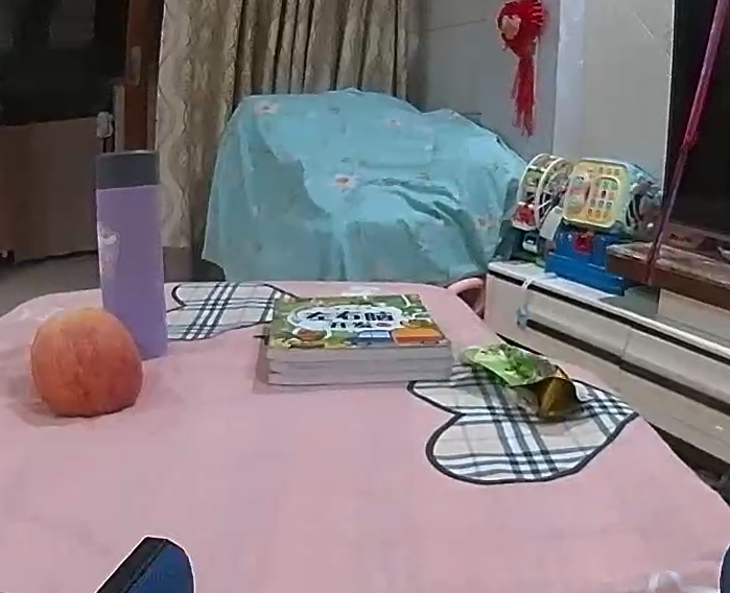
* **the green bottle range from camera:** not visible
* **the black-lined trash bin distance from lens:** can't see any black-lined trash bin
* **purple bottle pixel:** (131, 251)
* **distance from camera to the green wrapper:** 50.3 cm
